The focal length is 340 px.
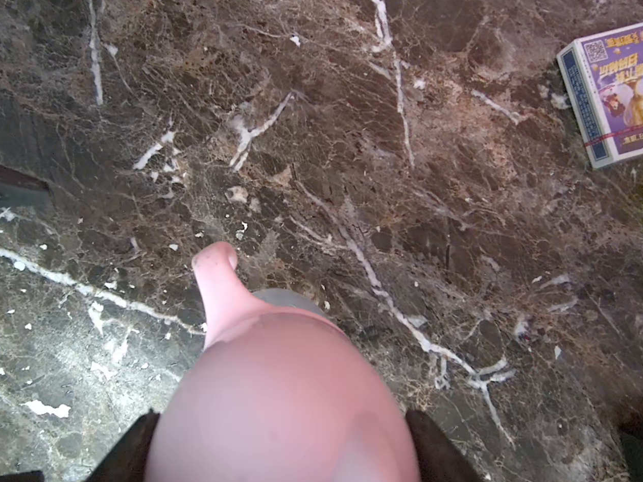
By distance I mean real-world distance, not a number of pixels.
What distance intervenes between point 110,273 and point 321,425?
223mm

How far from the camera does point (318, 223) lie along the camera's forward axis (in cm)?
25.5

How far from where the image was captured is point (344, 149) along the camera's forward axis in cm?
26.3

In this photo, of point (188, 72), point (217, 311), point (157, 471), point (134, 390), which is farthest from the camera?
point (188, 72)

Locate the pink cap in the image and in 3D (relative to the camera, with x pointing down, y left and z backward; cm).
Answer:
[284,424], at (3.3, 0.8, -6.6)

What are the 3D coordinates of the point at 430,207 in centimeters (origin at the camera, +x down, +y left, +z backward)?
(-2.4, -7.9, -26.9)

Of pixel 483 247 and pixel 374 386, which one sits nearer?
pixel 374 386

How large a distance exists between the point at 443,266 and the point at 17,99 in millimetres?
340

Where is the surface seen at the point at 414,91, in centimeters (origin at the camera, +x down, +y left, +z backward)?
(-10.8, -6.9, -27.5)

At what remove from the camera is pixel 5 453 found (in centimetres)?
21.0

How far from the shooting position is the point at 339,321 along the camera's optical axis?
9.93 inches

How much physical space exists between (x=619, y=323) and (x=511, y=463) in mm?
123

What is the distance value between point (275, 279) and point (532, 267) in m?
0.190

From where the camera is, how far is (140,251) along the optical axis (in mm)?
235

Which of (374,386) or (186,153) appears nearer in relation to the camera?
(374,386)

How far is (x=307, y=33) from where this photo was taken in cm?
26.6

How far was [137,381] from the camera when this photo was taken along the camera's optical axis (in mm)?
227

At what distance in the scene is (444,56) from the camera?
0.281m
